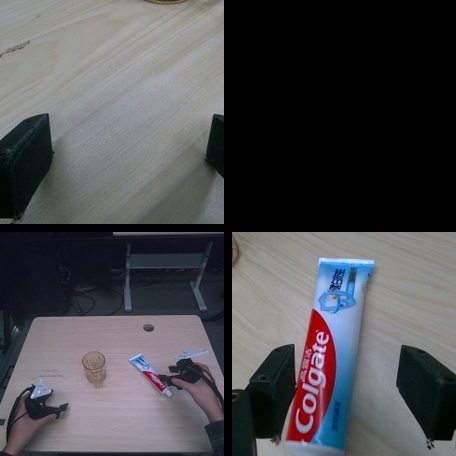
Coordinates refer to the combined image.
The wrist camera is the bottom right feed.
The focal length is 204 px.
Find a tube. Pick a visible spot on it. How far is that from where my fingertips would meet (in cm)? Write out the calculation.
Where the fingertips would meet: pixel (342, 355), depth ≈ 11.2 cm
Tube: pixel (330, 367), depth ≈ 14.2 cm
Forward = object depth - fingertip depth = 14.2 - 11.2 = 3.0 cm
Right of the fingertips ≈ -0.6 cm
Down from the fingertips ≈ 1.0 cm
Distance = √(forward² + right² + down²) = √(3.0² + (-0.6)² + 1.0²) = 3.2 cm
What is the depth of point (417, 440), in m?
0.140
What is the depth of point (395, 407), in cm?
15.2
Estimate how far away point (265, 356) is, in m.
0.185
